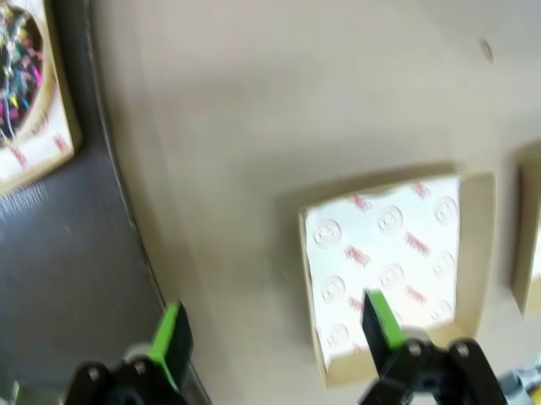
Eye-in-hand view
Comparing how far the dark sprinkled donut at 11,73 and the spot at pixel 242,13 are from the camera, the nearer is the dark sprinkled donut at 11,73.
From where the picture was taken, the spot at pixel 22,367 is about 23.1 cm away.
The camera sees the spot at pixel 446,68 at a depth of 17.9 cm.
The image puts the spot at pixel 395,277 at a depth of 21.8 cm.
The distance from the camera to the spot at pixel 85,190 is 18.6 cm.
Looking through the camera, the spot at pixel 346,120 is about 18.7 cm away.
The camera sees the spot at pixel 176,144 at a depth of 18.6 cm.
